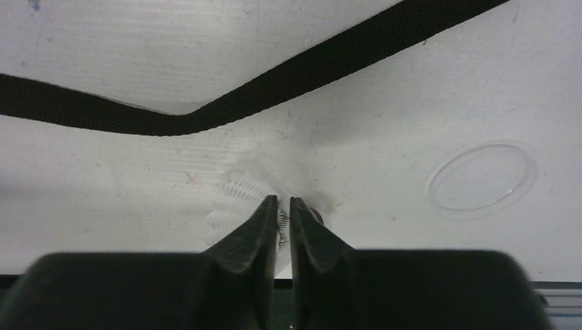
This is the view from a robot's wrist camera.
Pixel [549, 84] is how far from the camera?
About 14.9 centimetres
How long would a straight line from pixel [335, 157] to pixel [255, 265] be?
About 11.9 centimetres
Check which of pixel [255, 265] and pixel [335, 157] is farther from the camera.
Pixel [335, 157]
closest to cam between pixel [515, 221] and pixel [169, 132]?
Pixel [169, 132]
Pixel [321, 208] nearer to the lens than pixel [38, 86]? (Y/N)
N
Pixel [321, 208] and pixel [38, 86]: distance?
About 17.0 centimetres
